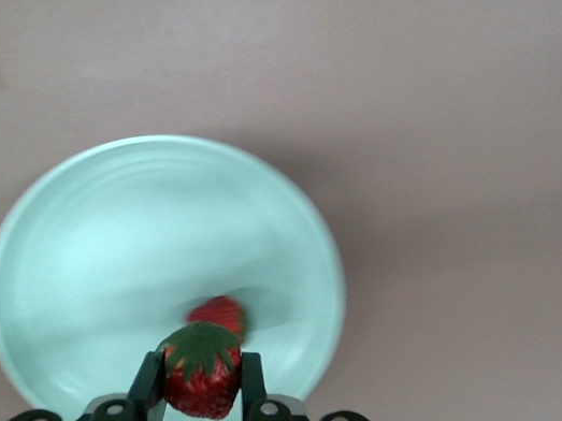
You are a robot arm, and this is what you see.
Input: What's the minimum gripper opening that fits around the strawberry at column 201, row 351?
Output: 2.6 cm
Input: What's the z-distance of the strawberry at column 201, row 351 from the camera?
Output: 14.8 cm
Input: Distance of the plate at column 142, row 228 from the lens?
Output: 24.5 cm
